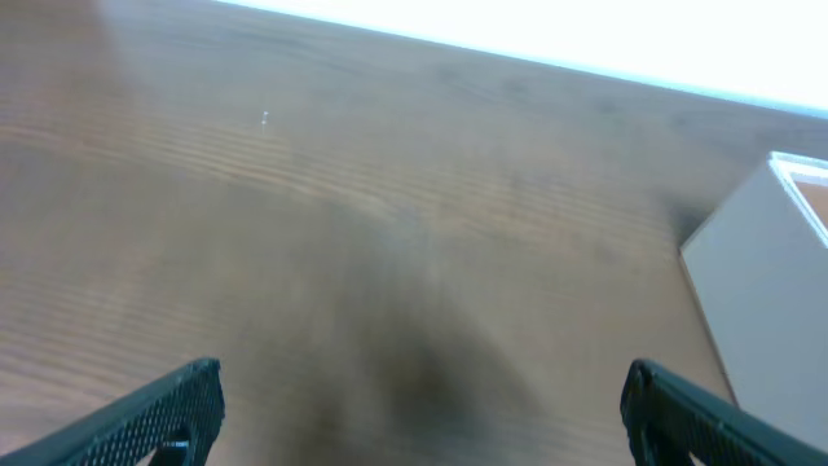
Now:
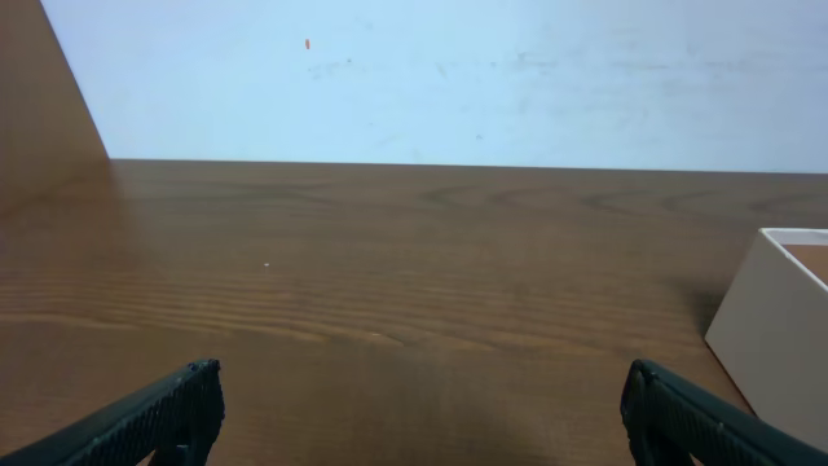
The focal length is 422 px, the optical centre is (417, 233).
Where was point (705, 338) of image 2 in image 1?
[680, 249]
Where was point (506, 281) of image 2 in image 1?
[505, 170]
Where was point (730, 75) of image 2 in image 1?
out of view
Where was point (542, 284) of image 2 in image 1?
[539, 178]
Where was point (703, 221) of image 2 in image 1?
[705, 140]
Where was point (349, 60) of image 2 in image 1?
out of view
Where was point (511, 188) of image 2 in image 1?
[523, 76]
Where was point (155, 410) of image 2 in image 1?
on the gripper
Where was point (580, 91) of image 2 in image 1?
out of view
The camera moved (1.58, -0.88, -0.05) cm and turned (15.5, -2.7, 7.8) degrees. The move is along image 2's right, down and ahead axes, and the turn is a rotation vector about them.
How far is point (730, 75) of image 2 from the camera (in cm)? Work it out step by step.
Same point in image 1: out of view, so can't triangulate
Depth ≈ 51.4 cm
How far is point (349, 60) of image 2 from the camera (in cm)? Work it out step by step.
Same point in image 1: out of view, so can't triangulate
Depth ≈ 55.0 cm
